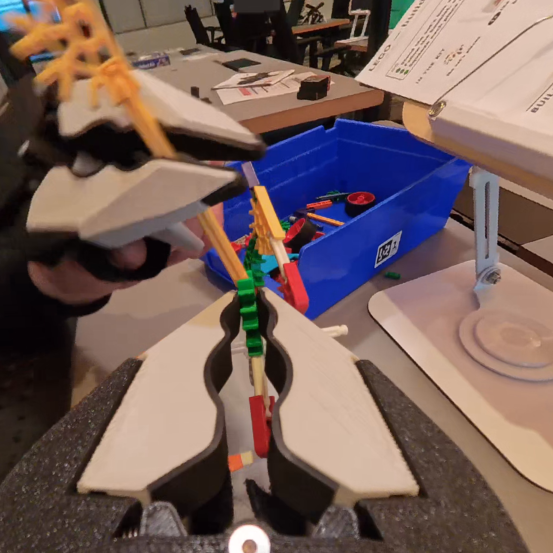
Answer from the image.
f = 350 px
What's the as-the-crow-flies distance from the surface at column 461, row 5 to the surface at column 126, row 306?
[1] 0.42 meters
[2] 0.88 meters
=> 1
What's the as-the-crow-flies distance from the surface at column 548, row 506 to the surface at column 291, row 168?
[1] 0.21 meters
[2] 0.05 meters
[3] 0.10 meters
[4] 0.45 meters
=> 4
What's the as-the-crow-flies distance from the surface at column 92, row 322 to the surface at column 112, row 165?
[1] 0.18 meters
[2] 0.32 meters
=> 2
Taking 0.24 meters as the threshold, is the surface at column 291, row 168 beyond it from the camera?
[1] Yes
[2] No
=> 1
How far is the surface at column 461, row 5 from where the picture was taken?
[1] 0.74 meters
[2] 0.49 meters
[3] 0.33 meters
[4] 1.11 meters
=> 3
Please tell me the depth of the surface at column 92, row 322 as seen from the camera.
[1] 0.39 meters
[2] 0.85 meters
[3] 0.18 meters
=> 1
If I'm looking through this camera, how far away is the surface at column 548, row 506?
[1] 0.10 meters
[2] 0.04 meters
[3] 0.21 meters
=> 3
